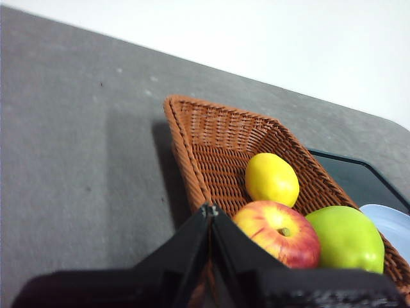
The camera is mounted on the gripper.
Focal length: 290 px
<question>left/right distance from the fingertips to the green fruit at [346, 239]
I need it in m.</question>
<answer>0.11 meters to the right.</answer>
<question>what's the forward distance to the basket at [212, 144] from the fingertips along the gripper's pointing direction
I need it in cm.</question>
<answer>~30 centimeters.</answer>
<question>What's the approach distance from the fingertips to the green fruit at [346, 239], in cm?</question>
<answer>~9 centimeters.</answer>
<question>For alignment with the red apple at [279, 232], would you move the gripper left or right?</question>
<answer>Right.</answer>
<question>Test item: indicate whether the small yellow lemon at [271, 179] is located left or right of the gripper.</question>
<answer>Right.</answer>
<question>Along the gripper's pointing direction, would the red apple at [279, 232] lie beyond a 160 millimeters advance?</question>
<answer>No.</answer>
